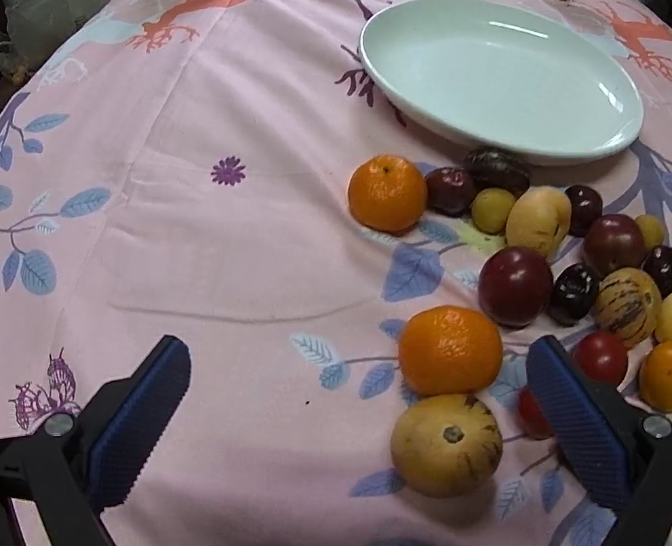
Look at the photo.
- Is pixel 146,112 at less than 14 cm from the camera? Return a boolean.
- false
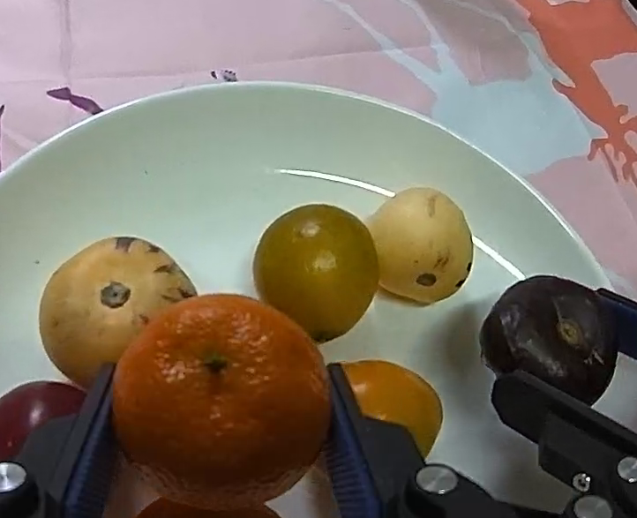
- Is pixel 268,491 at less than 4 cm from the camera? Return a boolean.
- false
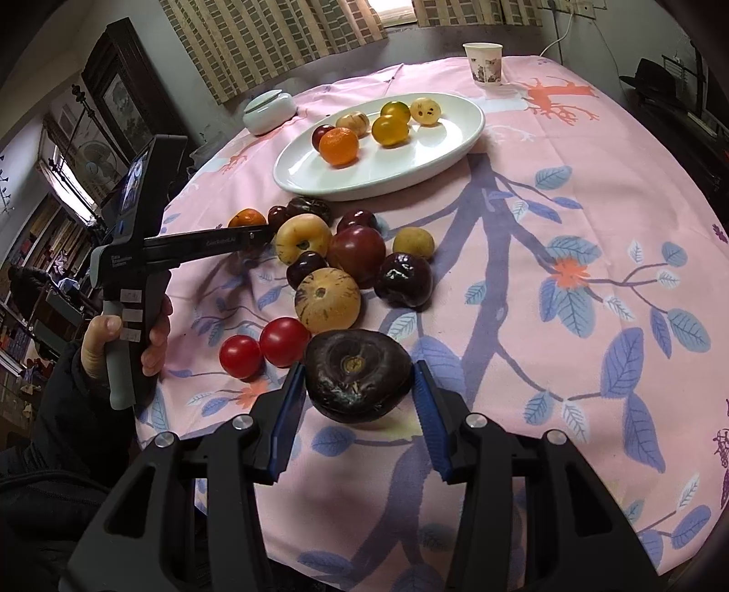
- Is pixel 186,165 at less than 80 cm from the camera? Return a boolean.
- false
